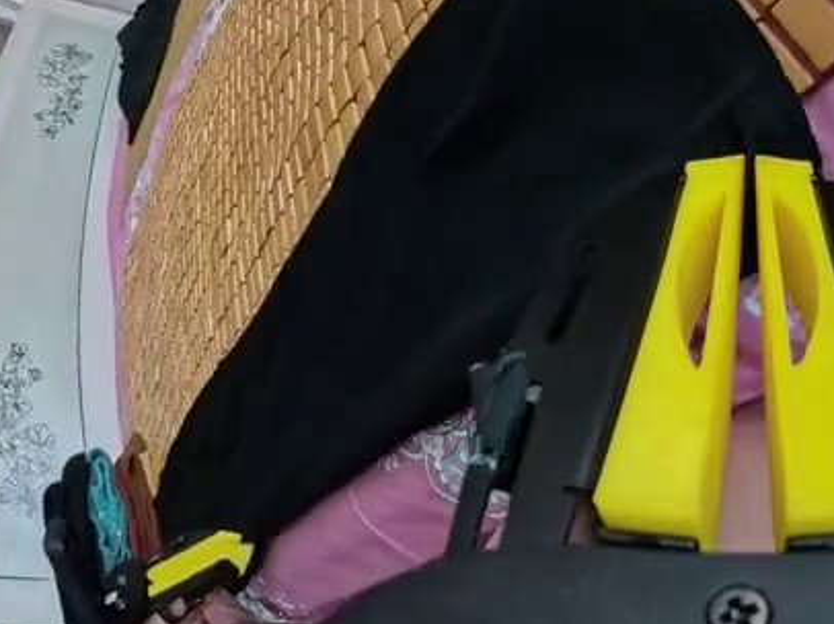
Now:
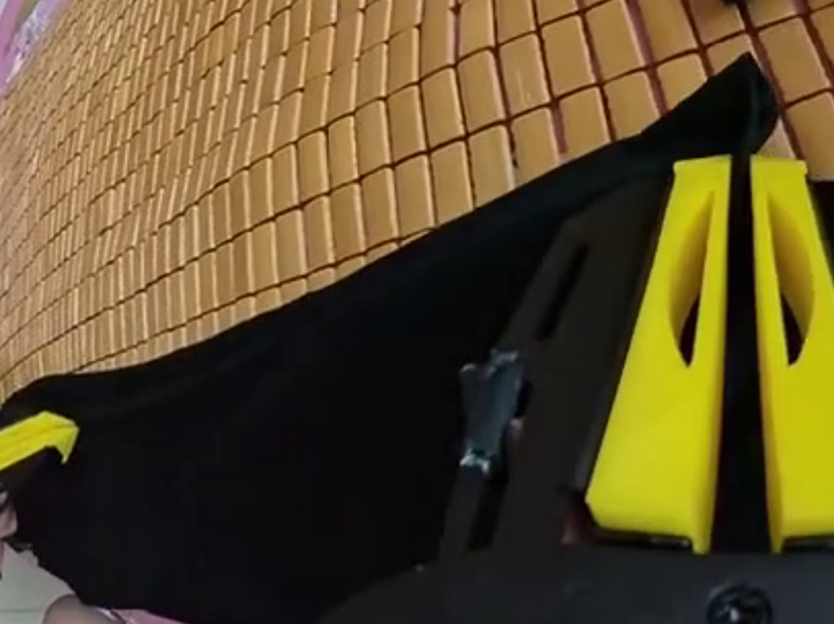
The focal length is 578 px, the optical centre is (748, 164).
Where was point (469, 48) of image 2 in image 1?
out of view
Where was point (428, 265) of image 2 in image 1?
[428, 56]
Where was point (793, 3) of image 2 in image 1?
out of view
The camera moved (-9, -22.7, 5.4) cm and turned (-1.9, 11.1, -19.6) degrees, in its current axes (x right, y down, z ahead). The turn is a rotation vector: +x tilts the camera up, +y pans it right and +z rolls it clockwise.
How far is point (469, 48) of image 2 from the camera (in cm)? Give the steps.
Match in image 1: out of view, so can't triangulate
Depth ≈ 32.3 cm
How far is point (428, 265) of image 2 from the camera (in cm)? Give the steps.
Match in image 1: (428, 56)
Lens distortion: too large to triangulate
Depth ≈ 27.3 cm
